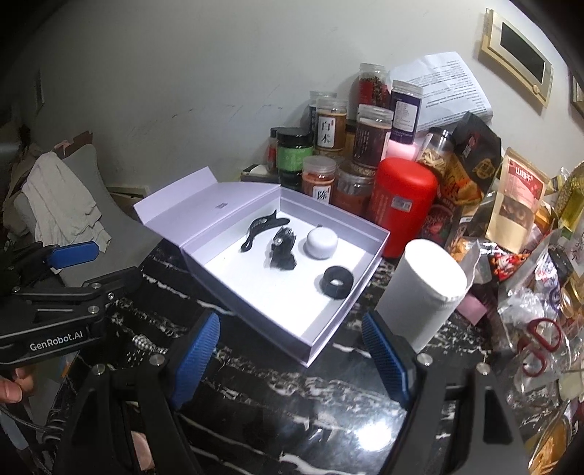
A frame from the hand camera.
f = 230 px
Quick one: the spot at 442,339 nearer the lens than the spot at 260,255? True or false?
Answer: true
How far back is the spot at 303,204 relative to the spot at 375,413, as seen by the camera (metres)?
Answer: 0.216
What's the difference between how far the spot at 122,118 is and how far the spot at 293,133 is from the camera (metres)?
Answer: 0.197
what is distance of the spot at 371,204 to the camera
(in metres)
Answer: 0.348
